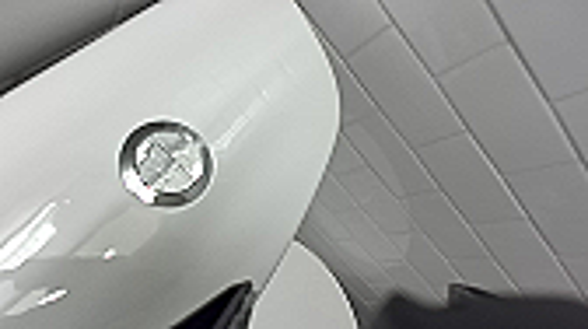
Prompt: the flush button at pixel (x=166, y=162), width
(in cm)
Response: About 5.6cm across.

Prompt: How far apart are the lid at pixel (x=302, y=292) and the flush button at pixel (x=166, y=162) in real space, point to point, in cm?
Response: Approximately 57.5cm.

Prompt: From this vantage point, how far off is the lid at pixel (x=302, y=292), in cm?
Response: About 70.0cm.

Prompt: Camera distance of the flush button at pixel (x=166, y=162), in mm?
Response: 205mm.

